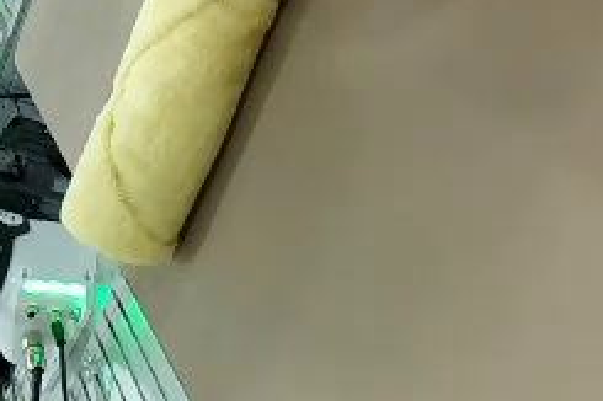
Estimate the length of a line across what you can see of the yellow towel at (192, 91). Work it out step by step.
Actual span ≈ 7.7 cm
Endpoints: (121, 63), (237, 109)
Span in the image = sqrt((237 - 121)^2 + (109 - 63)^2) = 125 px
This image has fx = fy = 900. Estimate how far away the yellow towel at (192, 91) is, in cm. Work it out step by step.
Distance = focal length * actual span / span in the image = 900 * 7.7 / 125 = 55.4 cm
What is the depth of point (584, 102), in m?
0.31
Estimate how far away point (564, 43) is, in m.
0.33
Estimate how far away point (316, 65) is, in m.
0.49
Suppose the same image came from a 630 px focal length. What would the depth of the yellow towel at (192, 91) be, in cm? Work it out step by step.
Distance = focal length * actual span / span in the image = 630 * 7.7 / 125 = 38.8 cm
